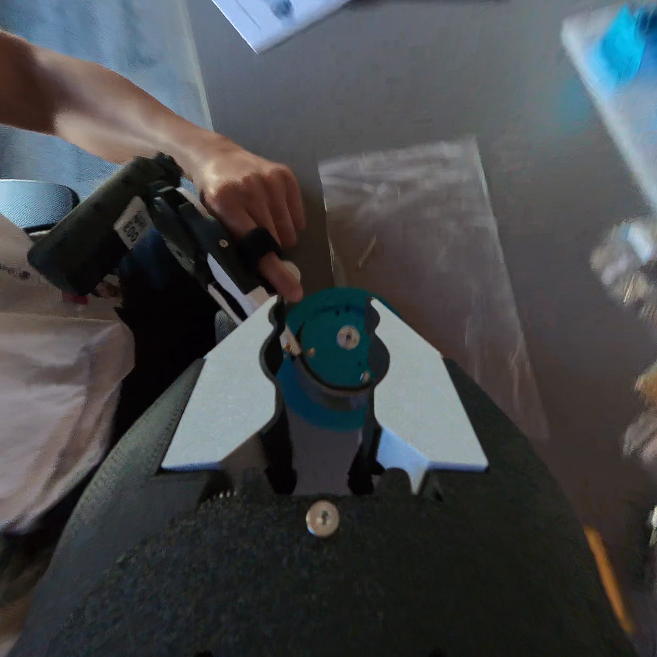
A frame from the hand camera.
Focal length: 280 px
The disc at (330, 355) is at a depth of 9 inches.
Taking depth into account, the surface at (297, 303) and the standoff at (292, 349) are 2 inches apart.
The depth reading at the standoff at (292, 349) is 8 inches.
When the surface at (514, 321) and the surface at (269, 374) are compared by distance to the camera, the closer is the surface at (269, 374).
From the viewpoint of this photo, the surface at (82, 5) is 52 inches away.
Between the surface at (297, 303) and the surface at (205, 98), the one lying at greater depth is the surface at (205, 98).
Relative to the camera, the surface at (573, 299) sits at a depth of 11 inches.
